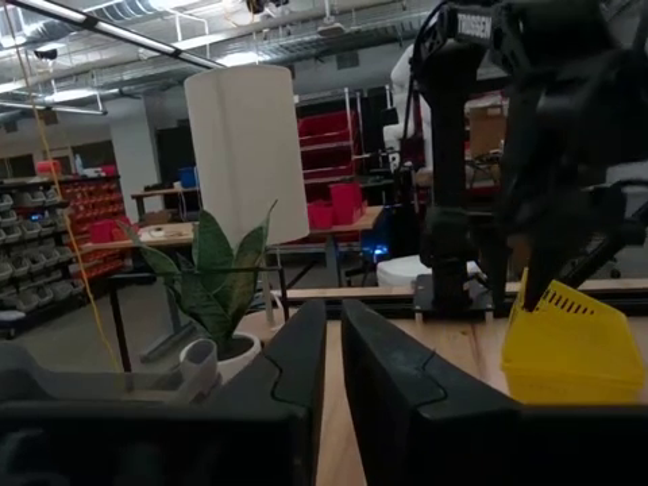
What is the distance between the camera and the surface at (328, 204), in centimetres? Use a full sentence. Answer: Measured from the camera, the surface at (328, 204) is 246.3 cm away.
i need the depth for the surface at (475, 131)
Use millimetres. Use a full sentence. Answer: The surface at (475, 131) sits 2636 mm from the camera.
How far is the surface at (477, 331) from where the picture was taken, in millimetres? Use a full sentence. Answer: The surface at (477, 331) sits 678 mm from the camera.
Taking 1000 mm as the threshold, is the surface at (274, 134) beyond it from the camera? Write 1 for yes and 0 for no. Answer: 0
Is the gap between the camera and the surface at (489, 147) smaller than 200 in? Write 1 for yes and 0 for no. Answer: 1
